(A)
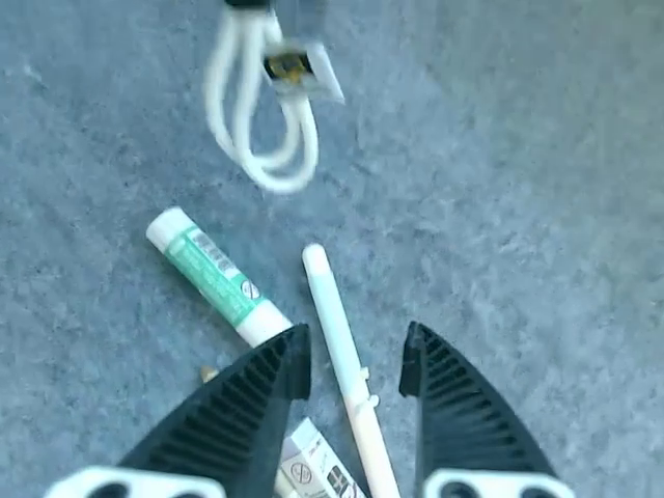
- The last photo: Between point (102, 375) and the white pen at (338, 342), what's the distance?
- Roughly 4.2 inches
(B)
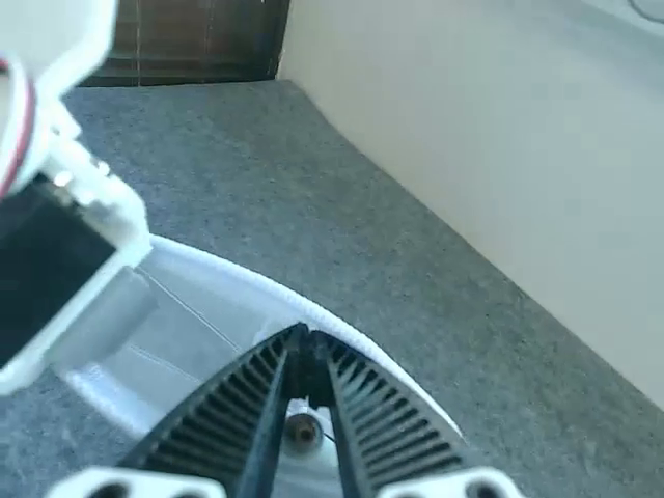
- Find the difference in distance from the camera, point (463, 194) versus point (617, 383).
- Roughly 3.6 inches
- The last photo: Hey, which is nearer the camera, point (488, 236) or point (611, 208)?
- Point (611, 208)
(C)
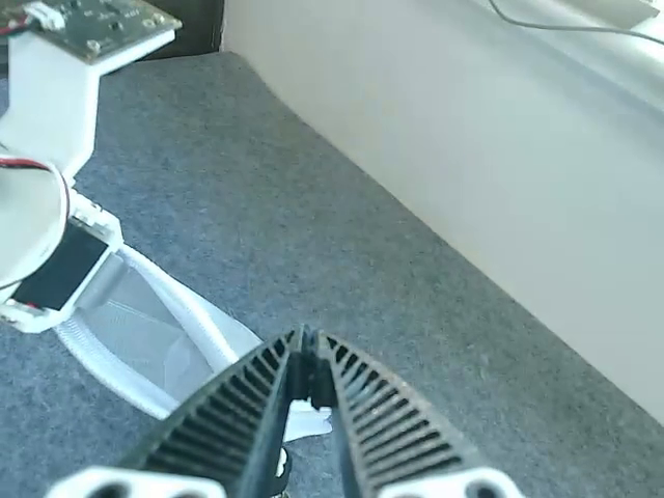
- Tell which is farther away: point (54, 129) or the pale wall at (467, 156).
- The pale wall at (467, 156)
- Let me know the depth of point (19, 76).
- Roughly 5.8 inches
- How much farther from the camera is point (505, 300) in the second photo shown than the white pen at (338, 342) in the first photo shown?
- 8.6 inches
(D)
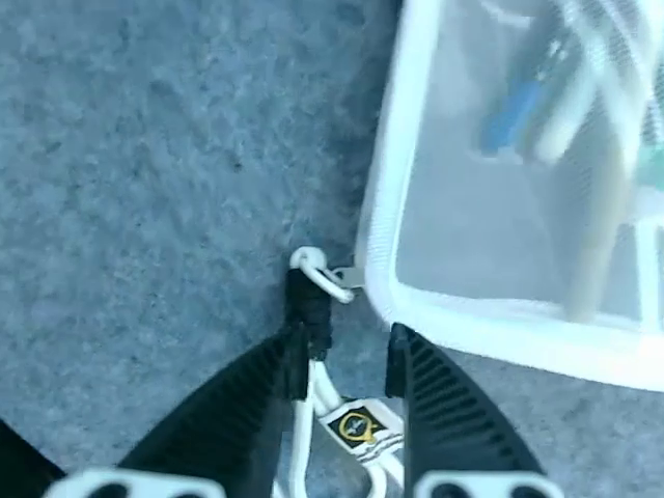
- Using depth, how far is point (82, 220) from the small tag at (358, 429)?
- Roughly 4.9 inches
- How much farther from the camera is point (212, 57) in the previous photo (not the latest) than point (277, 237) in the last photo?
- 21.2 inches
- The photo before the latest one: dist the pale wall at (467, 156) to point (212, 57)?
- Roughly 17.2 inches
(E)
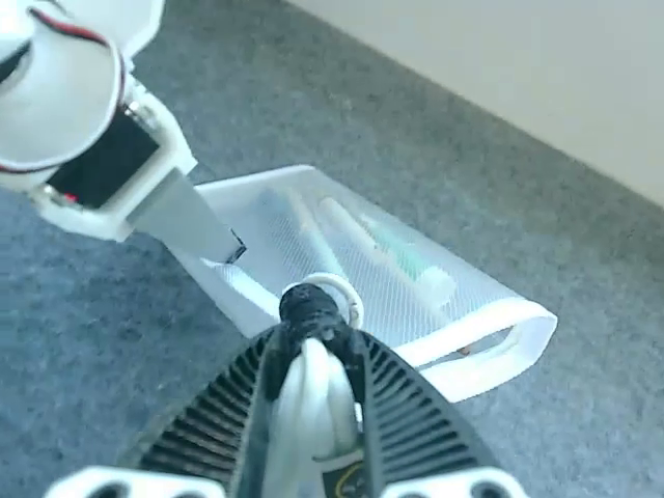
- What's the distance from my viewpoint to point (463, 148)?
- Roughly 17.5 inches
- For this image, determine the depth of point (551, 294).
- Roughly 14.9 inches
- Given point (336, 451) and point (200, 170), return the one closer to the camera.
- Point (336, 451)
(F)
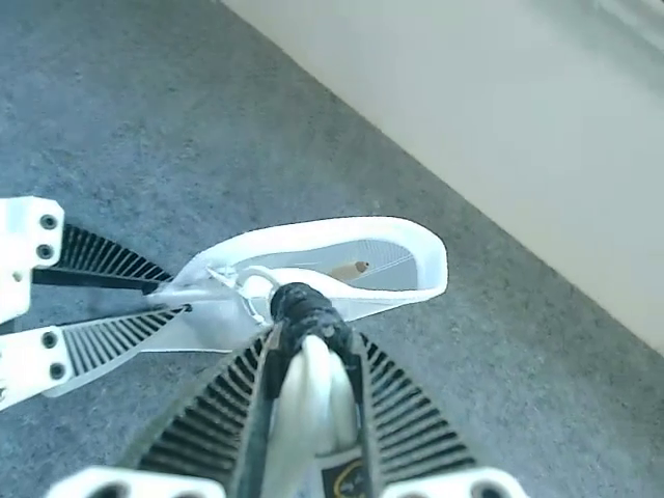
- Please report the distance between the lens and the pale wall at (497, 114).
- Roughly 18.9 inches
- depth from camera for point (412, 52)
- Roughly 19.3 inches
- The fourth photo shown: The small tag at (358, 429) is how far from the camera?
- Roughly 6.6 inches
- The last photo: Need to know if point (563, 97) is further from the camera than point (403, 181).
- No
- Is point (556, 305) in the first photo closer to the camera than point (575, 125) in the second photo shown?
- Yes
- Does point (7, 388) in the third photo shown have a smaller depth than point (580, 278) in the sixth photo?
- Yes
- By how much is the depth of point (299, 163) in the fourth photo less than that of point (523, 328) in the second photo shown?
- 9.6 inches
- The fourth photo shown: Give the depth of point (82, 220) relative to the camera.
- Roughly 6.6 inches
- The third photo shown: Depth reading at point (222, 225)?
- Roughly 19.1 inches
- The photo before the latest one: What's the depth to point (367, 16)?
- Roughly 18.5 inches
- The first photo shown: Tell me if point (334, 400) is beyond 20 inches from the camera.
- No
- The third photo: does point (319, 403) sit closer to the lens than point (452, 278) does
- Yes
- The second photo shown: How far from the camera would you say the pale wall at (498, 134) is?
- Roughly 17.2 inches
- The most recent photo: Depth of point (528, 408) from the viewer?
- Roughly 17.3 inches
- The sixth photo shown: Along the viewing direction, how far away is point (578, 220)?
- Roughly 19.7 inches
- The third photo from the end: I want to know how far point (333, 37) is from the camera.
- Roughly 6.6 inches
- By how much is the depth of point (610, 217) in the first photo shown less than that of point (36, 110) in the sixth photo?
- 7.1 inches
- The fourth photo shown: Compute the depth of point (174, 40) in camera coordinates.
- Roughly 6.4 inches
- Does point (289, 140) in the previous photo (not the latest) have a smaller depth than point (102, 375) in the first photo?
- No
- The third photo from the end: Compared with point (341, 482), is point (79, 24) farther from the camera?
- No
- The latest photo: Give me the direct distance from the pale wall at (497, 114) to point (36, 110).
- Roughly 17.4 inches
